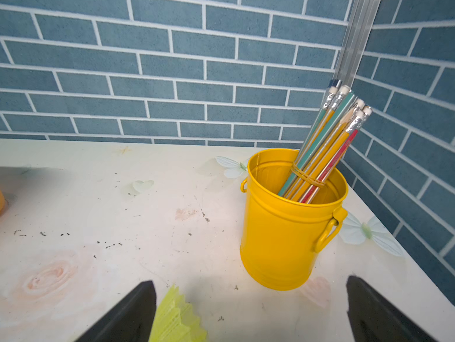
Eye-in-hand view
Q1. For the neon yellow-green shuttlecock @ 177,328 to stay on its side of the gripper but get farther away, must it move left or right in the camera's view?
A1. Left

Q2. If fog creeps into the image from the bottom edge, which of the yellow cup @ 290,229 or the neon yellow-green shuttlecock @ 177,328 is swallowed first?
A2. The neon yellow-green shuttlecock

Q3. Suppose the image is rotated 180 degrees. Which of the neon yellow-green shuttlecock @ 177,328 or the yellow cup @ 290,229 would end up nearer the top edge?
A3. The neon yellow-green shuttlecock

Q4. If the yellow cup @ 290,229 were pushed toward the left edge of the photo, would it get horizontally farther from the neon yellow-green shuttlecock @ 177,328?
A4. No

